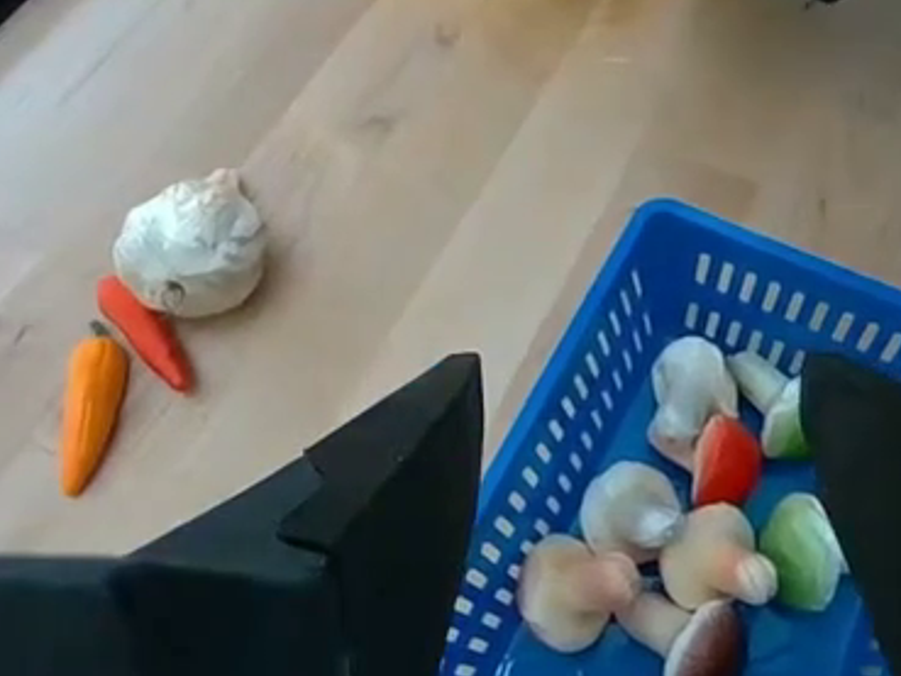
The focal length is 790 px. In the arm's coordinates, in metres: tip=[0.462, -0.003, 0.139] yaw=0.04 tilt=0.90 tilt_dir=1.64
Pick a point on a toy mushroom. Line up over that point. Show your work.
Toy mushroom: at (579, 584)
Where the gripper would land: (624, 564)
Offset right in the picture ≈ -0.012 m
Offset up in the picture ≈ -0.005 m
Picture right, in the arm's axes = (cos(yaw), sin(yaw)) = (cos(0.04), sin(0.04)) = (0.999, 0.040)
Picture up, in the arm's axes = (-sin(yaw), cos(yaw)) = (-0.040, 0.999)
Move = offset right × picture right + offset up × picture up = -0.012 × (0.999, 0.040) + (-0.005) × (-0.040, 0.999) = (-0.012, -0.005) m
Target = tip + move = (0.462, -0.003) + (-0.012, -0.005) = (0.450, -0.008) m
Distance to move = √((-0.012)² + (-0.005)²) = 0.013 m
Lined up already (within 0.02 m)? 0.013 < 0.02, so yes
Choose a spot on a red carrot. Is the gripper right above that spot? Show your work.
Red carrot: at (147, 328)
Where the gripper would land: (624, 564)
Offset right in the picture ≈ -0.159 m
Offset up in the picture ≈ 0.079 m
Picture right, in the arm's axes = (cos(yaw), sin(yaw)) = (cos(0.04), sin(0.04)) = (0.999, 0.040)
Picture up, in the arm's axes = (-sin(yaw), cos(yaw)) = (-0.040, 0.999)
Move = offset right × picture right + offset up × picture up = -0.159 × (0.999, 0.040) + 0.079 × (-0.040, 0.999) = (-0.162, 0.073) m
Target = tip + move = (0.462, -0.003) + (-0.162, 0.073) = (0.300, 0.070) m
Distance to move = √((-0.162)² + 0.073²) = 0.178 m
Lined up (within 0.02 m)? 0.178 ≥ 0.02, so no
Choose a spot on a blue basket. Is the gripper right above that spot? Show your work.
Blue basket: at (699, 279)
Where the gripper would land: (624, 564)
Offset right in the picture ≈ 0.024 m
Offset up in the picture ≈ 0.078 m
Picture right, in the arm's axes = (cos(yaw), sin(yaw)) = (cos(0.04), sin(0.04)) = (0.999, 0.040)
Picture up, in the arm's axes = (-sin(yaw), cos(yaw)) = (-0.040, 0.999)
Move = offset right × picture right + offset up × picture up = 0.024 × (0.999, 0.040) + 0.078 × (-0.040, 0.999) = (0.021, 0.079) m
Target = tip + move = (0.462, -0.003) + (0.021, 0.079) = (0.483, 0.076) m
Distance to move = √(0.021² + 0.079²) = 0.082 m
Lined up (within 0.02 m)? 0.082 ≥ 0.02, so no
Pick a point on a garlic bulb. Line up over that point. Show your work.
Garlic bulb: at (189, 242)
Where the gripper would land: (624, 564)
Offset right in the picture ≈ -0.136 m
Offset up in the picture ≈ 0.096 m
Picture right, in the arm's axes = (cos(yaw), sin(yaw)) = (cos(0.04), sin(0.04)) = (0.999, 0.040)
Picture up, in the arm's axes = (-sin(yaw), cos(yaw)) = (-0.040, 0.999)
Move = offset right × picture right + offset up × picture up = -0.136 × (0.999, 0.040) + 0.096 × (-0.040, 0.999) = (-0.140, 0.090) m
Target = tip + move = (0.462, -0.003) + (-0.140, 0.090) = (0.322, 0.087) m
Distance to move = √((-0.140)² + 0.090²) = 0.166 m
Lined up already (within 0.02 m)? 0.166 ≥ 0.02, so no
